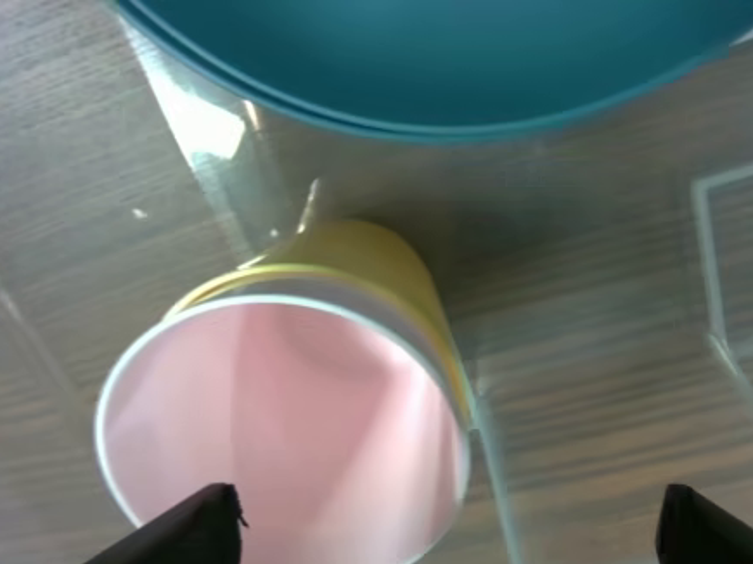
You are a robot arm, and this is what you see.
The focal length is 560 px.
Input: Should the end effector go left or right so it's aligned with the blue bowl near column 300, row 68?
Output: It's left for the blue bowl near column 300, row 68.
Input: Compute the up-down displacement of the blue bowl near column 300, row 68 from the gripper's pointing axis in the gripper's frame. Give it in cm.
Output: Should be 6 centimetres up.
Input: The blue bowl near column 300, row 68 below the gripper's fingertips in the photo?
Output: No.
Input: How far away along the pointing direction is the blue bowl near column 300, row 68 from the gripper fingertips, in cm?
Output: Approx. 10 centimetres.
